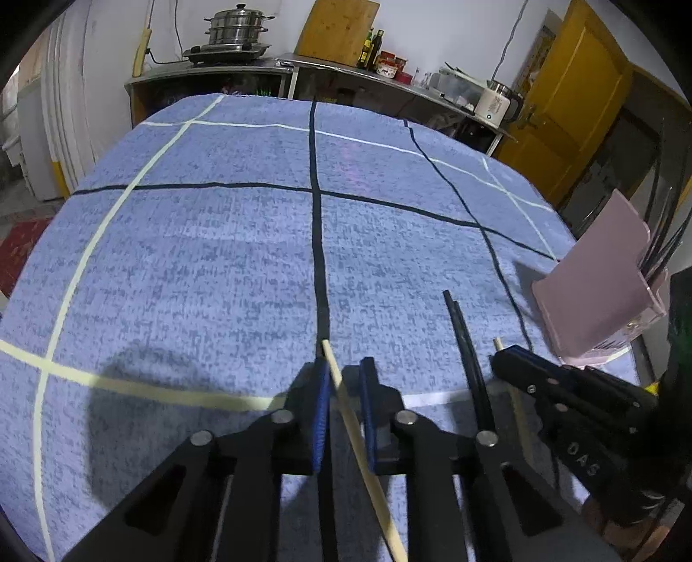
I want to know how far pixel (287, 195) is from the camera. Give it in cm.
about 19.1 centimetres
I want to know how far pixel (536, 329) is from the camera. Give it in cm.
about 18.3 centimetres
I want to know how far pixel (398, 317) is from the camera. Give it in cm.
about 15.3 centimetres
